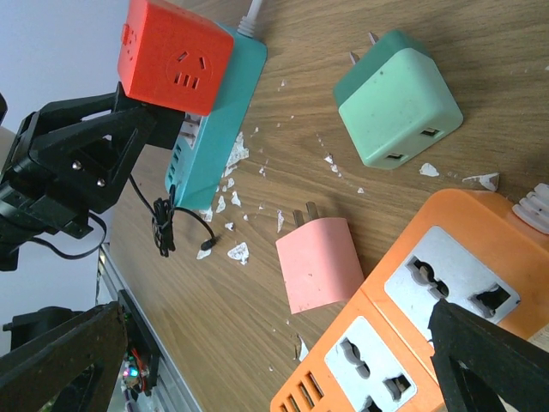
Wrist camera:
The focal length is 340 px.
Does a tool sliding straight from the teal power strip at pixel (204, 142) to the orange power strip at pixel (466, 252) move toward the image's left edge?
no
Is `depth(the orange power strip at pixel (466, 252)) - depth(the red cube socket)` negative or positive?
negative
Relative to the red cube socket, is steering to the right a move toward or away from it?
away from
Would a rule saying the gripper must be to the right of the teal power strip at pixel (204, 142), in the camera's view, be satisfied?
yes
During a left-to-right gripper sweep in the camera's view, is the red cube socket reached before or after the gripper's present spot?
before
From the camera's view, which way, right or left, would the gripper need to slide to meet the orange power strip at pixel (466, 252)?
right
